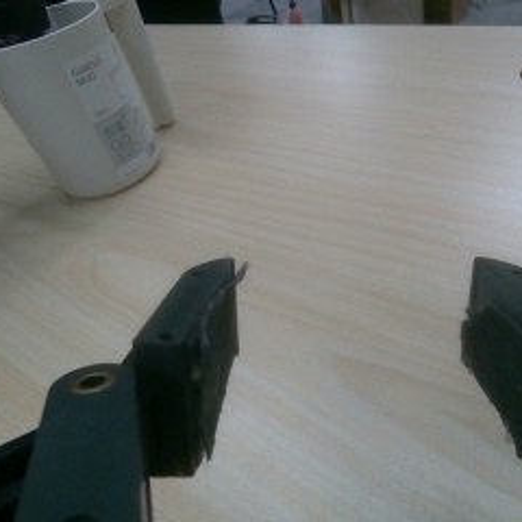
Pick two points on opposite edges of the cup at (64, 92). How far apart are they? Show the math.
Real span: about 9.4 cm
Edge pixels: (37, 38), (114, 192)
Apparent span = sqrt((114 - 37)^2 + (192 - 38)^2) = 172 px
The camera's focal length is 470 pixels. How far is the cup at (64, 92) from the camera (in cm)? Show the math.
Distance from the camera = focal length * real span / apparent span = 470 * 9.4 / 172 = 25.7 cm
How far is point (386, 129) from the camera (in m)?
0.302
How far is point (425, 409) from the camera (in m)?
0.162
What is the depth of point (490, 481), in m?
0.142
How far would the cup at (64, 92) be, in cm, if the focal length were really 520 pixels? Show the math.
Distance from the camera = focal length * real span / apparent span = 520 * 9.4 / 172 = 28.4 cm
